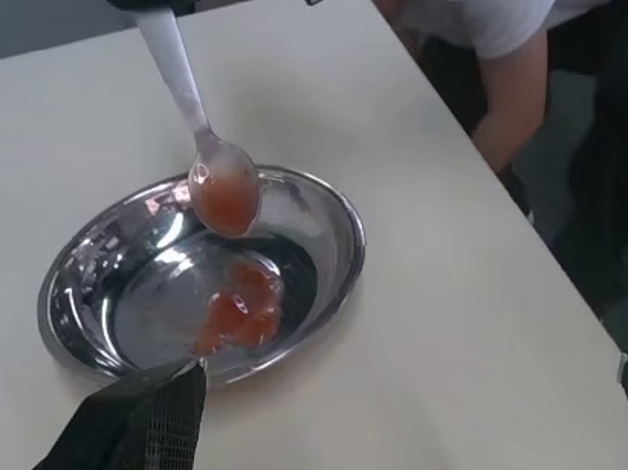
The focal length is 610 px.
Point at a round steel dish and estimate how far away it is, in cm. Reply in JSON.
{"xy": [129, 287], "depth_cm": 27.5}
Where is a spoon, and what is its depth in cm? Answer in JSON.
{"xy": [223, 182], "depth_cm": 23.6}
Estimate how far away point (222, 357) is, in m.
0.246
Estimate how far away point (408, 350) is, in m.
0.236
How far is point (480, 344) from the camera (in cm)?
23.4
